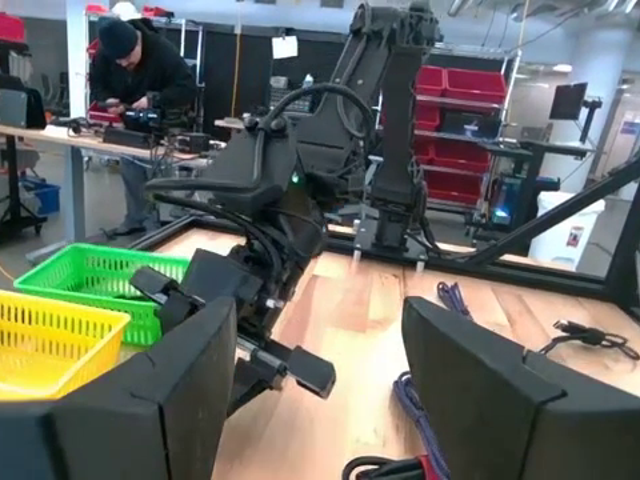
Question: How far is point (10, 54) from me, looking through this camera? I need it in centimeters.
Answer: 239.1

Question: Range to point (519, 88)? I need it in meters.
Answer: 4.080

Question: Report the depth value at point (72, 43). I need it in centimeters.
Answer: 447.0

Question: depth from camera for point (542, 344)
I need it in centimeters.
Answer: 54.3

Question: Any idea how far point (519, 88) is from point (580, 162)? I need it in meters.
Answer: 0.901

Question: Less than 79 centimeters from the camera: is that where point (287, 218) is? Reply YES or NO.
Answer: YES

